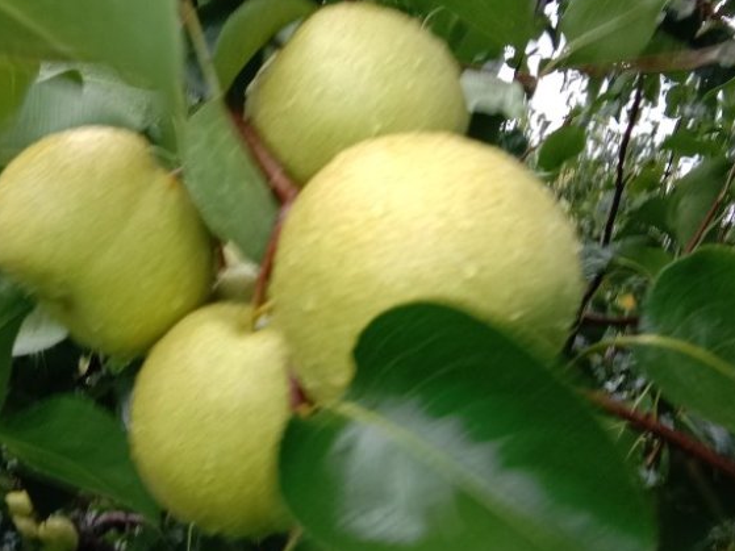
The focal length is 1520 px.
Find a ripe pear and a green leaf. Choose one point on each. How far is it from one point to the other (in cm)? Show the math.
Ripe pear: pixel (418, 250), depth ~ 33.3 cm
Green leaf: pixel (464, 470), depth ~ 30.3 cm
Gap in the image plane ~ 4.5 cm
Depth gap = 33.3 - 30.3 = 3.0 cm
Total distance = sqrt(gap in the image plane**2 + depth gap**2) = sqrt(4.5**2 + 3.0**2) = 5.4 cm
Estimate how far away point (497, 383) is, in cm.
30.5
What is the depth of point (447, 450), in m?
0.307
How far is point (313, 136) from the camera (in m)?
0.390
